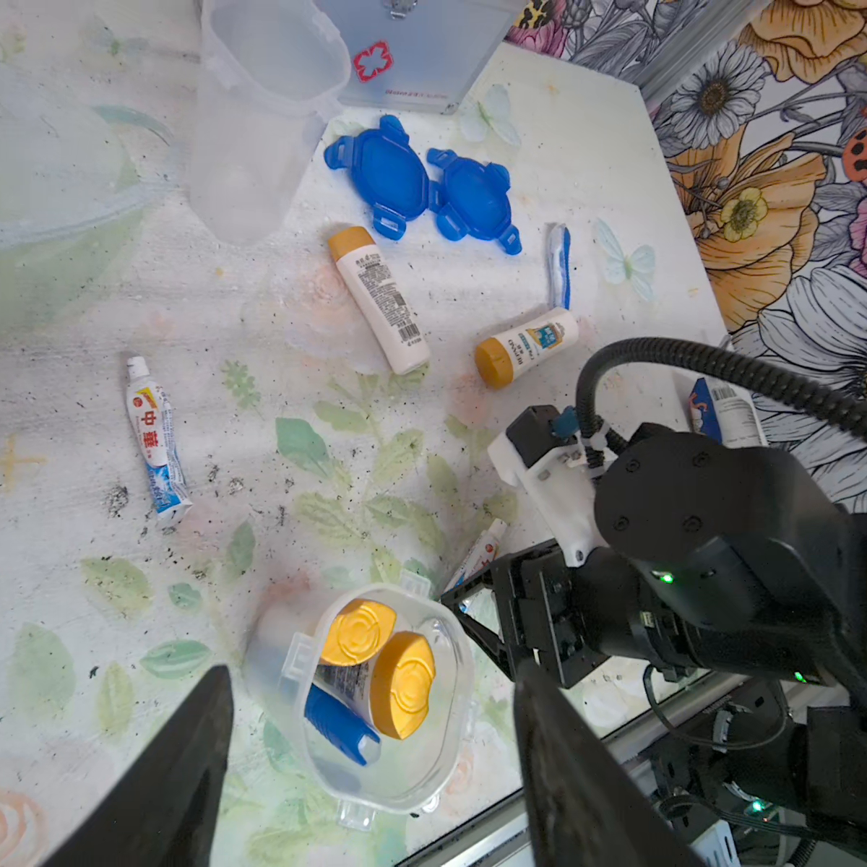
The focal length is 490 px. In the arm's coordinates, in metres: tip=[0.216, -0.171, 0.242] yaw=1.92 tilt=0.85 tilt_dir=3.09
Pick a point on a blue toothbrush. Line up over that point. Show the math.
Blue toothbrush: at (339, 730)
Where the gripper would land: (224, 615)
Offset right in the picture ~ 0.045 m
Offset up in the picture ~ -0.043 m
Picture right, in the arm's axes = (cos(yaw), sin(yaw)) = (cos(1.92), sin(1.92)) = (-0.342, 0.940)
Picture up, in the arm's axes = (-sin(yaw), cos(yaw)) = (-0.940, -0.342)
Move = offset right * picture right + offset up * picture up = 0.045 * (-0.342, 0.940) + (-0.043) * (-0.940, -0.342) = (0.025, 0.057) m
New position = tip + move = (0.216, -0.171) + (0.025, 0.057) = (0.241, -0.114) m
Distance to move = sqrt(0.025**2 + 0.057**2) = 0.062 m
Lined up before the move (within 0.02 m)? 0.062 >= 0.02, so no
